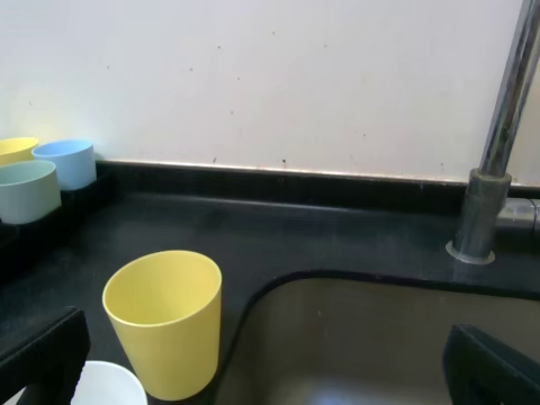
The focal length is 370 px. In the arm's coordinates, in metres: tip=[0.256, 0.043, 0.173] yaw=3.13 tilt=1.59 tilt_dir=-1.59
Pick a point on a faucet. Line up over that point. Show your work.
Faucet: pixel (503, 124)
Going straight down, the gripper lands: below the picture
Offset right in the picture ~ 0.207 m
Offset up in the picture ~ 0.257 m
Picture right, in the arm's axes = (cos(yaw), sin(yaw)) = (cos(3.13), sin(3.13)) = (-1.000, 0.012)
Picture up, in the arm's axes = (-sin(yaw), cos(yaw)) = (-0.012, -1.000)
Move = offset right * picture right + offset up * picture up = 0.207 * (-1.000, 0.012) + 0.257 * (-0.012, -1.000) = (-0.210, -0.255) m
Goal = tip + move = (0.256, 0.043) + (-0.210, -0.255) = (0.046, -0.212) m
Distance to move = sqrt((-0.210)**2 + (-0.255)**2) = 0.330 m
Lined up to begin with (within 0.02 m)? 0.330 >= 0.02, so no
